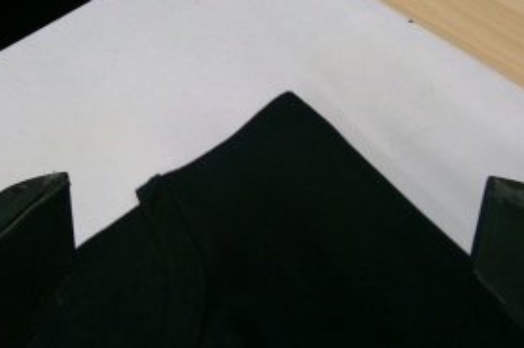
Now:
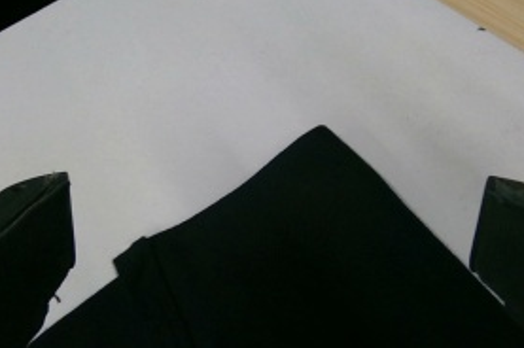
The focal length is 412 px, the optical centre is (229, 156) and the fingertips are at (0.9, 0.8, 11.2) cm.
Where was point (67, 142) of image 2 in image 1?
[92, 115]
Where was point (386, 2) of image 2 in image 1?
[341, 4]
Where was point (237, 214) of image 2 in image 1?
[228, 157]
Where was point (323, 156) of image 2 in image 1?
[292, 113]
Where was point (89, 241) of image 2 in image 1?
[113, 180]
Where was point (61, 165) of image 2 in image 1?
[88, 131]
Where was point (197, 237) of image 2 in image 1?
[200, 177]
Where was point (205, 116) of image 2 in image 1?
[200, 90]
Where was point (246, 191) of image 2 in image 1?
[236, 141]
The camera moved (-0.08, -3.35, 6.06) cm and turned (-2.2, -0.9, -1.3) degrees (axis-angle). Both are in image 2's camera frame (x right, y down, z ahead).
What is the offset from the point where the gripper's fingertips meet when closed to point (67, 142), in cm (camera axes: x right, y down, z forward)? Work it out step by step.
Match in image 1: (92, 115)
Lens distortion: small
Without the rotation = (92, 115) rotated by (2.2, 0.9, 1.3) degrees = (100, 96)
Parallax in y = 96 − 142 = -46 px
Pixels from centre = 96 − 156 = -60 px
Depth = (focal length × move down − pixels from centre × move ahead) ÷ parallax = (412 × (-3.35) − (-60) × 6.06) ÷ (-46) = (-1380.2 − (-363.6)) ÷ (-46) = -1016.6 ÷ (-46) = 22.1 cm
Right of the camera = (x − centre x) × depth ÷ focal length = (67 − 229) × 22.1 ÷ 412 = -8.7 cm
Down from the camera = (y − centre y) × depth ÷ focal length = (142 − 156) × 22.1 ÷ 412 = -0.8 cm
Offset = (right, down, depth) − fingertips = (-8.7, -0.8, 22.1) − (0.9, 0.8, 11.2) = (-9.6, -1.6, 10.9) cm
Would closing now pinch that exact spot? no
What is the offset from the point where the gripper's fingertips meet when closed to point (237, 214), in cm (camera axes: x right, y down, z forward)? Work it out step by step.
Match in image 1: (228, 157)
Lens distortion: small
Without the rotation = (228, 157) rotated by (2.2, 0.9, 1.3) degrees = (235, 141)
Parallax in y = 141 − 214 = -73 px
Pixels from centre = 141 − 156 = -15 px
Depth = (focal length × move down − pixels from centre × move ahead) ÷ parallax = (412 × (-3.35) − (-15) × 6.06) ÷ (-73) = (-1380.2 − (-90.9)) ÷ (-73) = -1289.3 ÷ (-73) = 17.7 cm
Right of the camera = (x − centre x) × depth ÷ focal length = (237 − 229) × 17.7 ÷ 412 = 0.3 cm
Down from the camera = (y − centre y) × depth ÷ focal length = (214 − 156) × 17.7 ÷ 412 = 2.5 cm
Offset = (right, down, depth) − fingertips = (0.3, 2.5, 17.7) − (0.9, 0.8, 11.2) = (-0.6, 1.7, 6.5) cm
Would closing now pinch that exact spot? no
